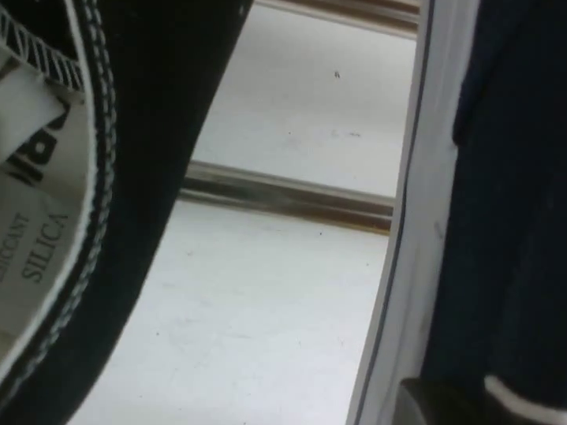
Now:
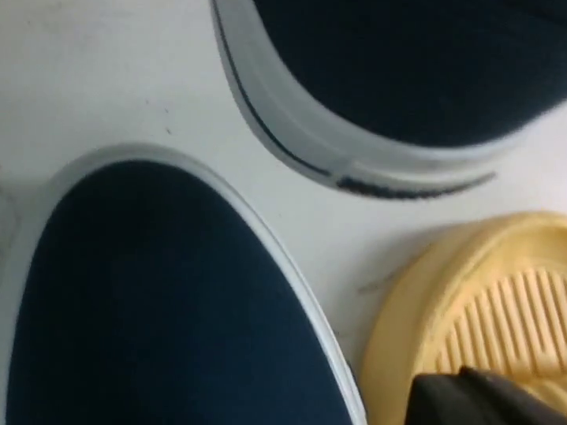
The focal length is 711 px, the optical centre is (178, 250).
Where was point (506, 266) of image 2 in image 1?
out of view
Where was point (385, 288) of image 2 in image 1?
out of view
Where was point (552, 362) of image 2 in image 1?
out of view
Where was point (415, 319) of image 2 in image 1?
out of view
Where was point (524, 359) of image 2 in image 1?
out of view
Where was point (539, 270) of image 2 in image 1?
out of view
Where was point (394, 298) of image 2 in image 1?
out of view
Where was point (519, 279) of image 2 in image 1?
out of view
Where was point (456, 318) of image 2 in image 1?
out of view
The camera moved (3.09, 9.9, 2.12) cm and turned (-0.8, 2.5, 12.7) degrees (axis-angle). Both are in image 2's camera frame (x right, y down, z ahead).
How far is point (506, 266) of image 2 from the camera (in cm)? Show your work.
Same point in image 1: out of view, so can't triangulate
Estimated depth ~ 21.2 cm
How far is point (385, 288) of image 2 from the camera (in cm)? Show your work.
Same point in image 1: out of view, so can't triangulate
Estimated depth ~ 22.2 cm
